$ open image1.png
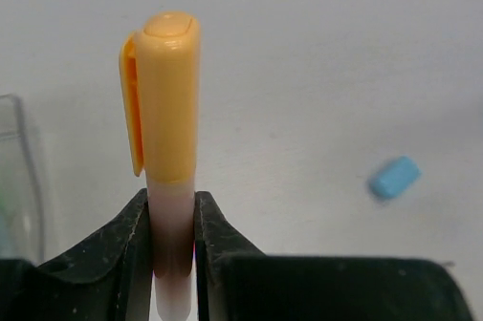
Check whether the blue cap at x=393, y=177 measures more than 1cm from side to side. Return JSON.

{"estimate": true}

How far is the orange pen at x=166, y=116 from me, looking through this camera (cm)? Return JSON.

{"estimate_cm": 9.1}

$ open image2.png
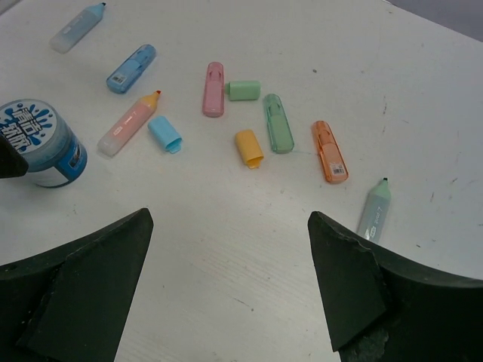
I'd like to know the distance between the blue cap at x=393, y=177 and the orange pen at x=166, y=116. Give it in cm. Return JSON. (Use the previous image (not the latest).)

{"estimate_cm": 30.6}

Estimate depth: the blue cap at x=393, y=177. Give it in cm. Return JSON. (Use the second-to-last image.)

{"estimate_cm": 33.2}

